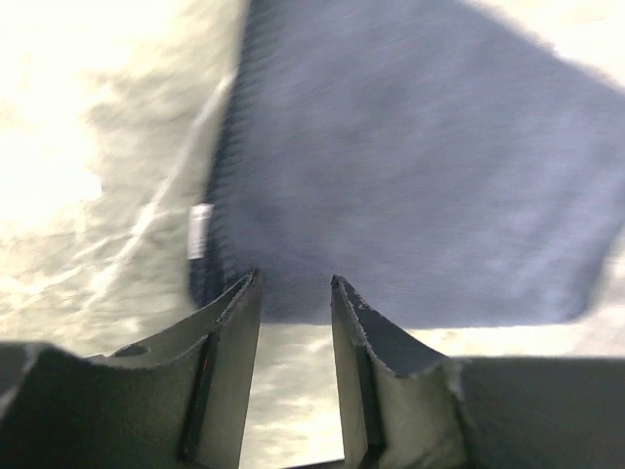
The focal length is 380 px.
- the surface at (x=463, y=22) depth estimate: 18.3 centimetres
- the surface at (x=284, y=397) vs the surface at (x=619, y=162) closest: the surface at (x=284, y=397)
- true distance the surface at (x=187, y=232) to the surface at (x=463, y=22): 16.3 centimetres
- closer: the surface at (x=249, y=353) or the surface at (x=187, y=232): the surface at (x=249, y=353)
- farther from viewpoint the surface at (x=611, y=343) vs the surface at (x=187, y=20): the surface at (x=611, y=343)
